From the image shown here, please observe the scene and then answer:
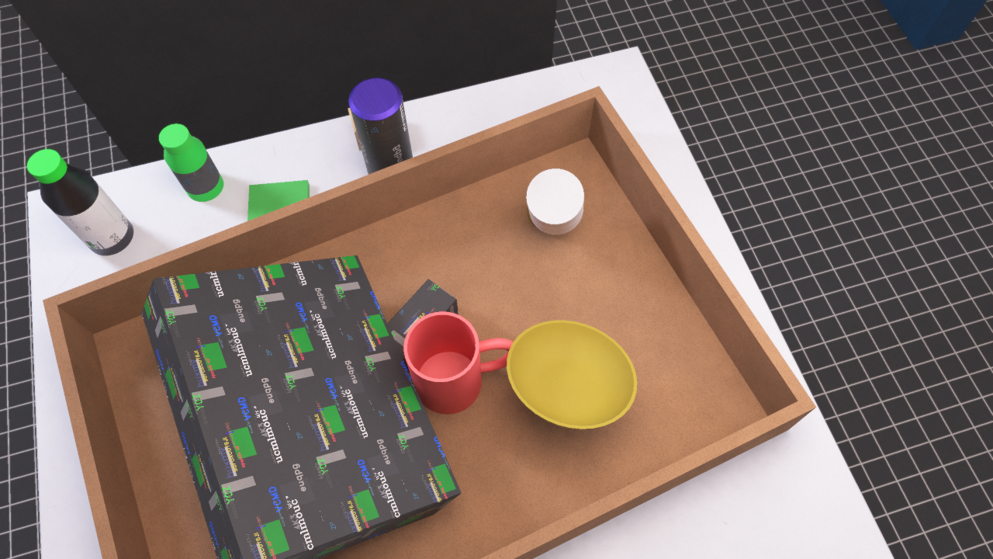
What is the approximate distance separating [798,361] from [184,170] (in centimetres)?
112.1

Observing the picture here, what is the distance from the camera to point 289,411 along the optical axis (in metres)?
0.639

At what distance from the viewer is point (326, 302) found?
71.7 centimetres

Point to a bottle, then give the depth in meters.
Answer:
[191, 163], 0.813 meters

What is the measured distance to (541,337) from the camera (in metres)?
0.733

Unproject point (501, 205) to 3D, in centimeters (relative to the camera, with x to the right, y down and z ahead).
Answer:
(0.6, -8.2, 86.3)

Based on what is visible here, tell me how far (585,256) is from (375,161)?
24.5 centimetres

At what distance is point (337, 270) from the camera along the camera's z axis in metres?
0.743

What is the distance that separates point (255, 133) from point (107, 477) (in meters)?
0.801

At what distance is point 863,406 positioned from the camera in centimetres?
140.3

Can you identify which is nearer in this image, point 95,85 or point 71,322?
point 71,322

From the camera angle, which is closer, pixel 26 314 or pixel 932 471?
pixel 932 471

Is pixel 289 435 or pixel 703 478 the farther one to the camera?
pixel 703 478

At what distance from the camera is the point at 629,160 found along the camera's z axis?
82.1 centimetres

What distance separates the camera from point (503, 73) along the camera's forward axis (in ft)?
4.613

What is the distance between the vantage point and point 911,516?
4.322ft

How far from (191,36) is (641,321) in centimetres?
79.1

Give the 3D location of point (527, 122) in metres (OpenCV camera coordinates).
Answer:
(0.033, -0.167, 0.825)
